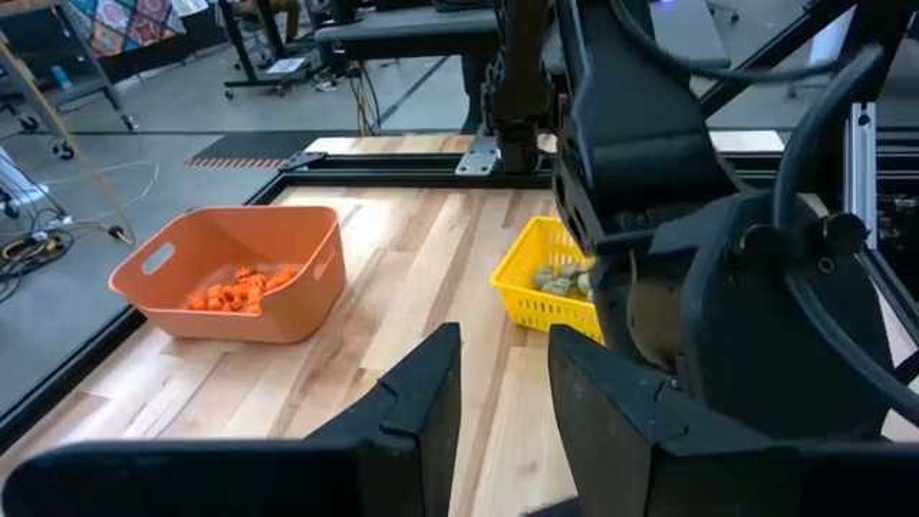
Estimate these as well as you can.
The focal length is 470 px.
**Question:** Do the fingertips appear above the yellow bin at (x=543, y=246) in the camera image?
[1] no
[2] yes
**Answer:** 1

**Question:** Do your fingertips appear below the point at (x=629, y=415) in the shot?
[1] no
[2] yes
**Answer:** 1

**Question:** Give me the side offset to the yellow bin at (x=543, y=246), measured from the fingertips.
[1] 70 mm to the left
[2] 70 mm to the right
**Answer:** 2

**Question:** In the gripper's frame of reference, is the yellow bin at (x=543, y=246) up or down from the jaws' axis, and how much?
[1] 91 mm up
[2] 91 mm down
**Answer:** 2

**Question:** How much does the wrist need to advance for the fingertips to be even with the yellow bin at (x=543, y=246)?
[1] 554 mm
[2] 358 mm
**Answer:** 2

